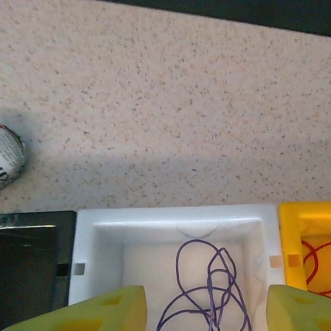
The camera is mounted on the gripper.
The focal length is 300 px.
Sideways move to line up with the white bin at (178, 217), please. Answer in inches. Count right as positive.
-0.6
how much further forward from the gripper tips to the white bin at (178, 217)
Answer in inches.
3.4
